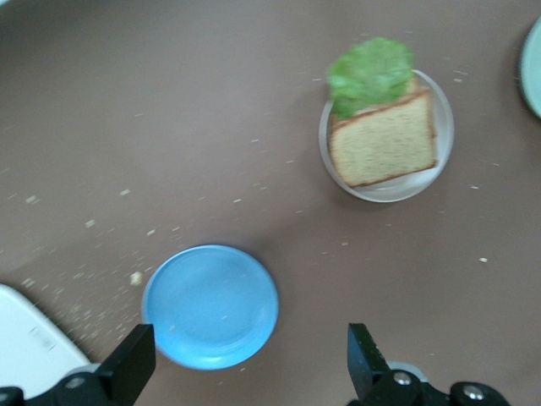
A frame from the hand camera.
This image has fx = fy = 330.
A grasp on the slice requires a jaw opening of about 10.1 cm.
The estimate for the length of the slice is 14.4 cm.
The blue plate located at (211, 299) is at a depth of 50.6 cm.
